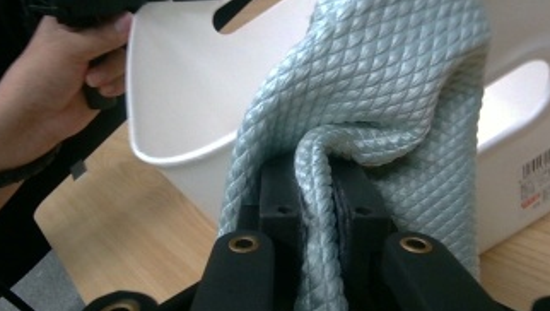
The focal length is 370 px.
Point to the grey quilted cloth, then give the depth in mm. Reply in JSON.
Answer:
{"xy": [388, 76], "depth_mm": 91}

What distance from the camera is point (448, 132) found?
100mm

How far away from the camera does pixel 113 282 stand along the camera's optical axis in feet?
1.058

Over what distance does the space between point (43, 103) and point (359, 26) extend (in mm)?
306

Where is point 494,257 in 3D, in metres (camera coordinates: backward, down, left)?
(-0.191, 0.053, -0.114)

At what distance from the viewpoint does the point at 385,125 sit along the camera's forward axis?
9.7 centimetres

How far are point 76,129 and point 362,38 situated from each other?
12.75 inches

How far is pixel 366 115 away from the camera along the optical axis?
0.095 m

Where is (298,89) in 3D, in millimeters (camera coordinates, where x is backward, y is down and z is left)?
(-90, -16, -6)

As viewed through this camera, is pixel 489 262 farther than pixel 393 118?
Yes

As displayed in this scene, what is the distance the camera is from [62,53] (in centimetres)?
29.2

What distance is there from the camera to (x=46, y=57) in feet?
0.961

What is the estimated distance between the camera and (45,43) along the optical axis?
293 mm

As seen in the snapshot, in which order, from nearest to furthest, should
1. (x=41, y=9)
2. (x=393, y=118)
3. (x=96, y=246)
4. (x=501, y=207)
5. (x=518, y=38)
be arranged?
(x=393, y=118) → (x=518, y=38) → (x=501, y=207) → (x=41, y=9) → (x=96, y=246)

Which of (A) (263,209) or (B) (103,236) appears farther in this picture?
(B) (103,236)

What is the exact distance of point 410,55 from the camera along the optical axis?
0.091 m

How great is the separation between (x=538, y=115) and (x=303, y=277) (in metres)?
0.133

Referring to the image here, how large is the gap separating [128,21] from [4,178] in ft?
0.580
